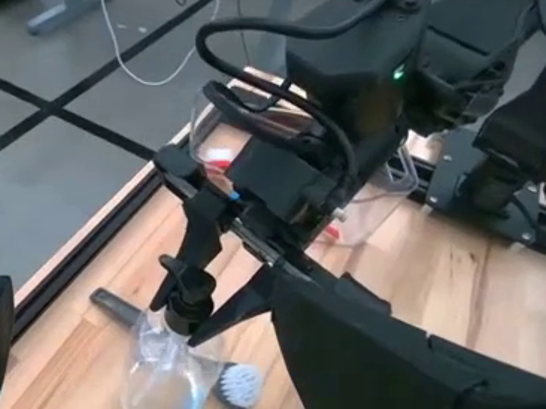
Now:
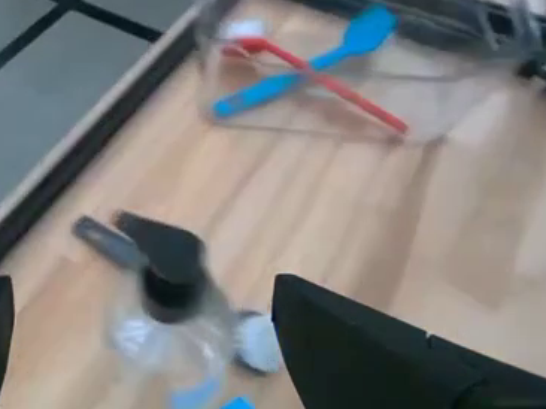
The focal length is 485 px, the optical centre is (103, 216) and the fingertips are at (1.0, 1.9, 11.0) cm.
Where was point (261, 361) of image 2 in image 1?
[241, 399]
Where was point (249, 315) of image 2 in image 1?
[230, 365]
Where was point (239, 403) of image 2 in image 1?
out of view
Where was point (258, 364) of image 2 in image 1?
[238, 402]
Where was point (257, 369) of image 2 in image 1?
[237, 406]
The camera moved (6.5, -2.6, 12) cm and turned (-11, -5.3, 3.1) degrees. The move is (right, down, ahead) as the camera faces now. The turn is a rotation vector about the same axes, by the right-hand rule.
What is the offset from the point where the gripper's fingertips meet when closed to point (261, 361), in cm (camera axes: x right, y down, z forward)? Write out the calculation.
Match in image 1: (241, 399)
Lens distortion: small
With the camera's turn undone = (241, 399) rotated by (11, 5.3, -3.1) degrees = (290, 294)
Disparity in y = 294 - 361 = -67 px
Pixels from centre = 294 - 216 = 78 px
Depth = (focal length * move down - pixels from centre * move ahead) / disparity = (485 * (-2.6) - 78 * 12) / (-67) = (-1261 - 936) / (-67) = -2197 / (-67) = 32.8 cm
Right of the camera = (x - centre x) * depth / focal length = (261 - 103) * 32.8 / 485 = 10.7 cm
Down from the camera = (y - centre y) * depth / focal length = (361 - 216) * 32.8 / 485 = 9.8 cm
Offset = (right, down, depth) - fingertips = (10.7, 9.8, 32.8) - (1.0, 1.9, 11.0) = (9.7, 7.9, 21.8) cm
Between the fingers? no
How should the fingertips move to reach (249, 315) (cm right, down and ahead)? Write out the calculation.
Match in image 1: (230, 365)
Lens distortion: small
With the camera's turn undone = (230, 365) rotated by (11, 5.3, -3.1) degrees = (279, 262)
Disparity in y = 262 - 315 = -53 px
Pixels from centre = 262 - 216 = 46 px
Depth = (focal length * move down - pixels from centre * move ahead) / disparity = (485 * (-2.6) - 46 * 12) / (-53) = (-1261 - 552) / (-53) = -1813 / (-53) = 34.2 cm
Right of the camera = (x - centre x) * depth / focal length = (249 - 103) * 34.2 / 485 = 10.3 cm
Down from the camera = (y - centre y) * depth / focal length = (315 - 216) * 34.2 / 485 = 7.0 cm
Offset = (right, down, depth) - fingertips = (10.3, 7.0, 34.2) - (1.0, 1.9, 11.0) = (9.3, 5.1, 23.2) cm
Between the fingers? no
